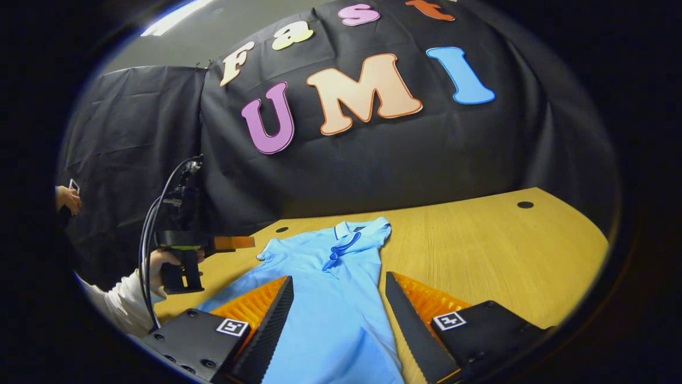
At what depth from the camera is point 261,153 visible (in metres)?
0.74

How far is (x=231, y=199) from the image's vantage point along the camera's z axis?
33.58 inches

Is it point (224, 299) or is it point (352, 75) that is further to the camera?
point (352, 75)

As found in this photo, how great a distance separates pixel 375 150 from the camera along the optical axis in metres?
0.61

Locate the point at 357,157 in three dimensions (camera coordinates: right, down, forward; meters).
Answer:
(0.057, -0.135, 0.634)

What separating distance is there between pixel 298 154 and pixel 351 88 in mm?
346

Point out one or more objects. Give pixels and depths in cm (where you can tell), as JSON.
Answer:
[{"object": "blue fabric", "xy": [337, 309], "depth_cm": 24.0}, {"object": "white sleeve", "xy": [120, 300]}]

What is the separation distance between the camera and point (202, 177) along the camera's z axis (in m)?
0.87

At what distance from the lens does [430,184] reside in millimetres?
579

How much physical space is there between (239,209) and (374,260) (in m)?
0.78

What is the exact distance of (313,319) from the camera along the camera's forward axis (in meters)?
0.22

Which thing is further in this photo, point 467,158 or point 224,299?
point 467,158

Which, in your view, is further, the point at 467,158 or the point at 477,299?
the point at 467,158

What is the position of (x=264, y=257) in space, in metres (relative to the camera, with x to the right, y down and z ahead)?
(-0.213, 0.204, 0.461)

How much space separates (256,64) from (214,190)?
778 mm

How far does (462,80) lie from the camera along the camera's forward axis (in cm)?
42.2

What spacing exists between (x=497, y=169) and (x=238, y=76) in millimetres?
1188

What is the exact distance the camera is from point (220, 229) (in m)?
0.93
